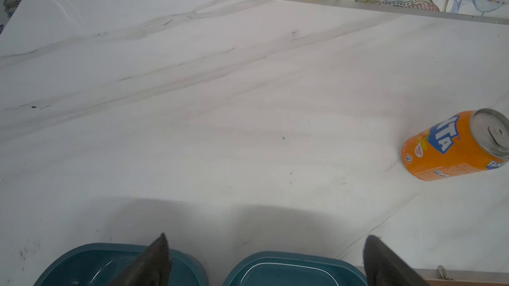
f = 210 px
Question: Which answer, left or right, is the true side of the gripper where the orange soda can at (472, 143) sits in the camera view?
Answer: right

Question: Compared with the left side of the image, does the right side show more or less of the dark teal tray at (87, 267)?
Answer: less

